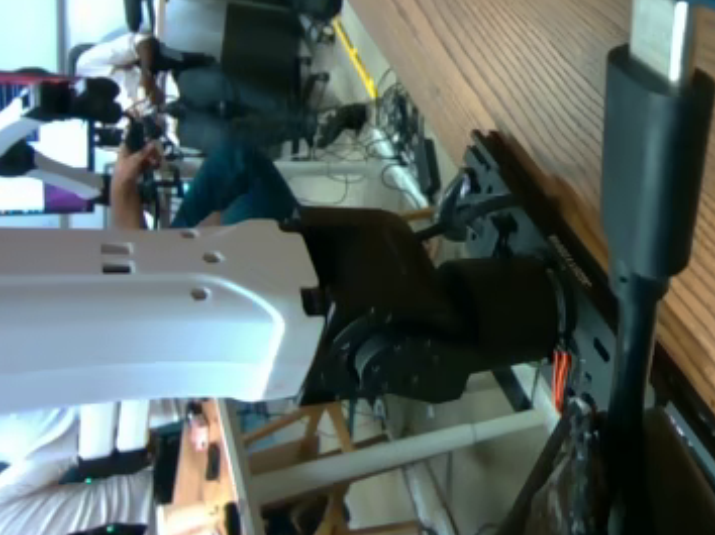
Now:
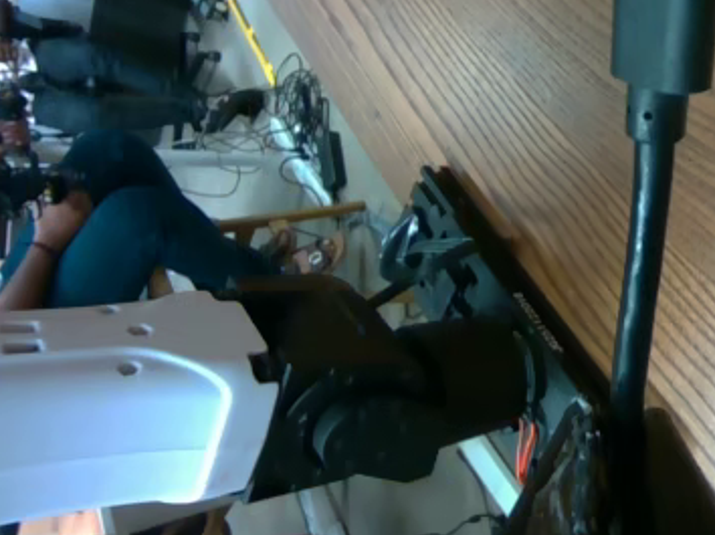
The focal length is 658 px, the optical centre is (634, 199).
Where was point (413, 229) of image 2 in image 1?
[465, 188]
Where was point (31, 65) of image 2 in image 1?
[174, 93]
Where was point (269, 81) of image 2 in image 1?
[371, 96]
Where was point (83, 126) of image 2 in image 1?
[216, 144]
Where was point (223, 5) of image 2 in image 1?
[329, 29]
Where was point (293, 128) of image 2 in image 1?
[392, 137]
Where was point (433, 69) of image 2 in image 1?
[482, 43]
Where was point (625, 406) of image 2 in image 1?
on the gripper
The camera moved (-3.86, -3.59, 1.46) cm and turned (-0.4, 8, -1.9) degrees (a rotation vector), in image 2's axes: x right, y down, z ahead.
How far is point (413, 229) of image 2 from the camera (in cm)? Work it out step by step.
Same point in image 1: (465, 188)
Lens distortion: small
Corrected for the turn = (465, 188) rotated by (0.4, -8, 1.9) degrees = (363, 175)
Disparity in y = 175 - 229 = -54 px
Pixels from centre = 175 - 199 = -24 px
Depth = (focal length · move down - pixels from centre · move ahead) / disparity = (658 · (-3.59) - (-24) · 1.46) / (-54) = (-2362.22 - (-35.04)) / (-54) = -2327.18 / (-54) = 43.1 cm
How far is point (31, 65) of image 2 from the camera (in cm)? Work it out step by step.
Same point in image 1: (174, 93)
Lens distortion: too large to triangulate
Depth ≈ 278.2 cm
